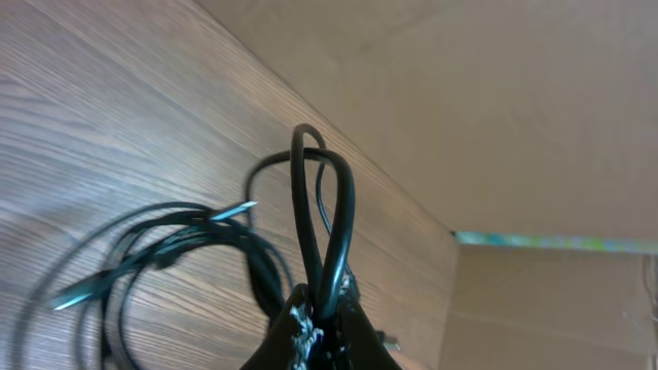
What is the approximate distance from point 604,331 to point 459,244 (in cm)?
40.7

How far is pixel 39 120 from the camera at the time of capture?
1.255ft

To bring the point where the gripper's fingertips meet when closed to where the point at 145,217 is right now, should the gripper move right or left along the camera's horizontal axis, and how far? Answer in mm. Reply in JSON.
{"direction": "left", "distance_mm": 249}

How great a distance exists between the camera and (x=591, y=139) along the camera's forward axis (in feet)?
1.722

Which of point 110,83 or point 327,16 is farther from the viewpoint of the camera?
point 327,16

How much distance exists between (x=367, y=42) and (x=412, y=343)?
2.364 feet

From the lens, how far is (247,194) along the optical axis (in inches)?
22.04

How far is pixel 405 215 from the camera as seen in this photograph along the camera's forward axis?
34.19 inches

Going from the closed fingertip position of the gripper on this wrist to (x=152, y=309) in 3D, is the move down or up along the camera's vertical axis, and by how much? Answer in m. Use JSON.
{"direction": "down", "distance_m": 0.134}

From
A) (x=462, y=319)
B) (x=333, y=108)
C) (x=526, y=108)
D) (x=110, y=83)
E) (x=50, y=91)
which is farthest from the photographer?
(x=462, y=319)

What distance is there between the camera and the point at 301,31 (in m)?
0.518

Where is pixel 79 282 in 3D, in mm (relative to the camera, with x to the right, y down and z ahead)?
(-299, 116, 395)

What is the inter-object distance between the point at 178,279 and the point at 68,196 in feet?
0.565

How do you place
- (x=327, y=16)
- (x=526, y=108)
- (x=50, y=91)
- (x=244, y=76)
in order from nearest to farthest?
(x=50, y=91) → (x=327, y=16) → (x=526, y=108) → (x=244, y=76)

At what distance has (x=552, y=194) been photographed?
2.251ft

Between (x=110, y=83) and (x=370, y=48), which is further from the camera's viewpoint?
(x=370, y=48)

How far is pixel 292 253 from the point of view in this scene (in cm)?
61.2

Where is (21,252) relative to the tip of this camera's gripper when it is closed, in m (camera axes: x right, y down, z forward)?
(-0.338, 0.040, 0.268)

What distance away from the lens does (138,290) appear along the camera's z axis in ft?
1.431

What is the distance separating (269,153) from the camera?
0.597 meters

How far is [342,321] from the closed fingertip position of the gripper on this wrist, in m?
0.025

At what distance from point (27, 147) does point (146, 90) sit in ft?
0.503

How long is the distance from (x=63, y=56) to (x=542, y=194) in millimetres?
845

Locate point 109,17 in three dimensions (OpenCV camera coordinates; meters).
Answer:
(-0.294, -0.223, 0.441)

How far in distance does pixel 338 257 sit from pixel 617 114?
0.571 m

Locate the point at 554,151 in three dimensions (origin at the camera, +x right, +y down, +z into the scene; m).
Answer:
(0.391, -0.059, 0.577)
